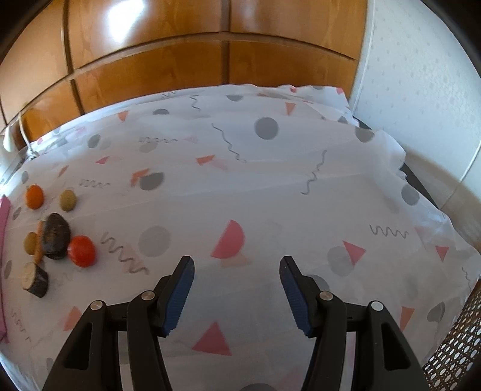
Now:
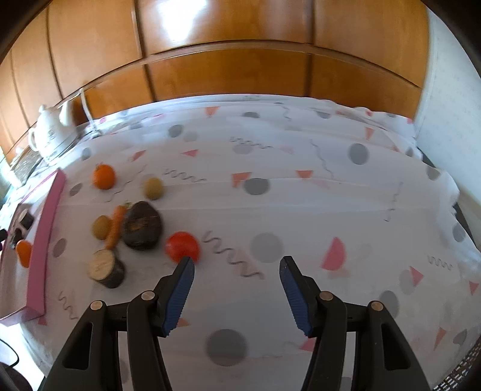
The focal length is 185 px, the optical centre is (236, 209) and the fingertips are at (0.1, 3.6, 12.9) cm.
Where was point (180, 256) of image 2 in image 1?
[79, 259]
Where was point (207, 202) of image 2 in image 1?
[107, 205]
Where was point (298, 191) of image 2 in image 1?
[193, 178]
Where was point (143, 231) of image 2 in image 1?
[54, 240]
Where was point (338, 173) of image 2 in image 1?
[244, 153]
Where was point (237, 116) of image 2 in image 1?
[147, 115]
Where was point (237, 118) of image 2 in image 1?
[147, 117]
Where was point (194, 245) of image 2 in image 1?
[88, 247]
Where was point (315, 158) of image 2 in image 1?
[222, 141]
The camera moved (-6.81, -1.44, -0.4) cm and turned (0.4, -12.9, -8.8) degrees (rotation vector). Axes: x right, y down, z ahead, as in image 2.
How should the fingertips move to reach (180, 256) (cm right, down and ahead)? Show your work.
Same point in image 1: (79, 259)
Lens distortion: too large to triangulate
Estimated depth ≈ 14.5 cm
Right of the camera ≈ -4.6 cm
Down from the camera ≈ 3.9 cm
Offset = (right, down, depth) - fingertips = (-4.6, 3.9, 14.5) - (0.1, 3.6, 12.9) = (-4.7, 0.3, 1.6) cm
Would the fingertips close on that exact spot? maybe
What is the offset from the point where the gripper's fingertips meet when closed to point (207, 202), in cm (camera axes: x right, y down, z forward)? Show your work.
Same point in image 1: (107, 205)
Lens distortion: too large to triangulate
Estimated depth ≈ 20.2 cm
Right of the camera = (x - centre x) * depth / focal length = (207 - 236) * 20.2 / 185 = -3.2 cm
Down from the camera = (y - centre y) * depth / focal length = (202 - 209) * 20.2 / 185 = -0.8 cm
Offset = (right, down, depth) - fingertips = (-3.2, -0.8, 20.2) - (0.1, 3.6, 12.9) = (-3.3, -4.4, 7.3) cm
Would the fingertips close on that exact spot? no
